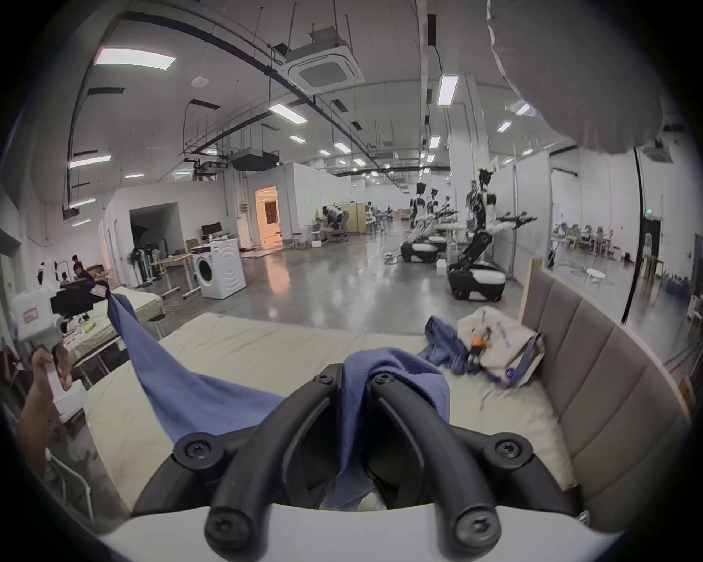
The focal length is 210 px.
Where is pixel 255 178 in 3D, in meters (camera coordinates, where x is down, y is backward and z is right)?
(-3.874, -6.693, -3.619)

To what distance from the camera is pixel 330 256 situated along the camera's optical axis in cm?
501.9

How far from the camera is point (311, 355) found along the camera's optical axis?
836mm

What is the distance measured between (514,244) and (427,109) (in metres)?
5.25

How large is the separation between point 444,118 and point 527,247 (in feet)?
16.42

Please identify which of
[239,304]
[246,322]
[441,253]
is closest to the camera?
[246,322]

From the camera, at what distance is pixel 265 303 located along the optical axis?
262.5 cm

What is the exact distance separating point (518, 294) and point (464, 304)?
0.91m

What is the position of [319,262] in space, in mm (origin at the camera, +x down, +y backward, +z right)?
(-422, -4527, -691)

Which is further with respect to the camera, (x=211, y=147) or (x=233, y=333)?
(x=211, y=147)

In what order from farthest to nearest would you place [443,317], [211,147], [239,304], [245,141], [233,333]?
1. [245,141]
2. [211,147]
3. [239,304]
4. [443,317]
5. [233,333]

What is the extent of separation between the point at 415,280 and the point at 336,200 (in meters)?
5.46

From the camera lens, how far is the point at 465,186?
15.436ft

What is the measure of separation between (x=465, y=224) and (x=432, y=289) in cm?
145.1

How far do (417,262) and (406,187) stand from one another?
4.05m

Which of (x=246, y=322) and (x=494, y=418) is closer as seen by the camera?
(x=494, y=418)

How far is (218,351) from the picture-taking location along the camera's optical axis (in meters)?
0.86

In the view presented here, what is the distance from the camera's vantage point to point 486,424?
416 mm

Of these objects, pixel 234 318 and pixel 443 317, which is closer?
pixel 234 318

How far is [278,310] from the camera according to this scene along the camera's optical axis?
241.1 centimetres

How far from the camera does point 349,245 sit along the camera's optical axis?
20.343ft

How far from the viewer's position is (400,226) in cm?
679.6

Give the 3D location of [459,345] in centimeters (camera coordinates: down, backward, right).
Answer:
(25.0, -71.8, 42.2)
